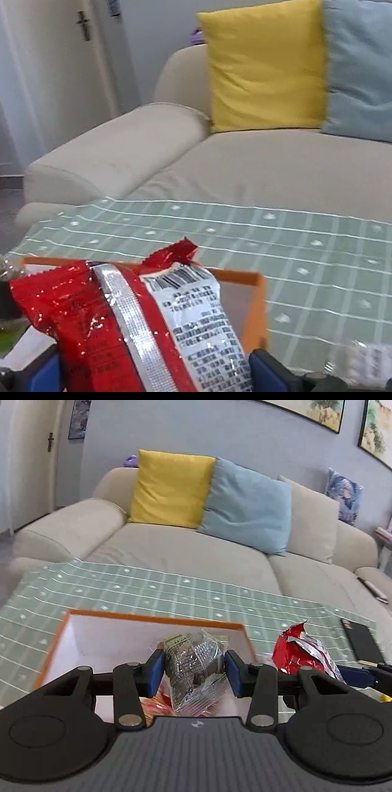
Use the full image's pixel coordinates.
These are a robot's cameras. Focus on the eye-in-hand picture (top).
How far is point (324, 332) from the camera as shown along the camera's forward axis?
41.3 centimetres

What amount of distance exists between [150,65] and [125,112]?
1.439m

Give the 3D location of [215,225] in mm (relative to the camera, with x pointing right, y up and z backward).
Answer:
(34, -50, -683)

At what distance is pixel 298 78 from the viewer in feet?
3.458

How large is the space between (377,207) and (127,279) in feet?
2.040

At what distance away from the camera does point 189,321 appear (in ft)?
0.413

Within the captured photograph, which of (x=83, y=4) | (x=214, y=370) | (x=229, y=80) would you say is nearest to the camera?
(x=214, y=370)

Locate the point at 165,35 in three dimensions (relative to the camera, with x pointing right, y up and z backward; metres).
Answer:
(-0.114, 0.678, -1.538)

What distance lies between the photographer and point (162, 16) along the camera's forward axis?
59.21 inches

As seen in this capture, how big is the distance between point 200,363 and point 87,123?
2.927 metres

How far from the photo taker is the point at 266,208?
706 millimetres

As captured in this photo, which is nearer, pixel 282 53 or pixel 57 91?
pixel 282 53

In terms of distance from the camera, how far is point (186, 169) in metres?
0.928

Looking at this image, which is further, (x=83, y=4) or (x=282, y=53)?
(x=83, y=4)

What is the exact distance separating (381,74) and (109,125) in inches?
31.20

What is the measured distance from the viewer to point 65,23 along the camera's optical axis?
2576mm

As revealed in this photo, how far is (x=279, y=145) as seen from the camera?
0.973m

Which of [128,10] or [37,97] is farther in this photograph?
[37,97]

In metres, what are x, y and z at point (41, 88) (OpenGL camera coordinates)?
(-1.009, 0.757, -2.437)

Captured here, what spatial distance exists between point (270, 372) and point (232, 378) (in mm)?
15

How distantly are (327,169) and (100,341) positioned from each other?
758mm

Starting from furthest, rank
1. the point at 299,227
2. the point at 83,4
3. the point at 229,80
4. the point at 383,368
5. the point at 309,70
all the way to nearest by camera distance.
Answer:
the point at 83,4 > the point at 229,80 > the point at 309,70 > the point at 299,227 > the point at 383,368

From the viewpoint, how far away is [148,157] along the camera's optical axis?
1.034 metres
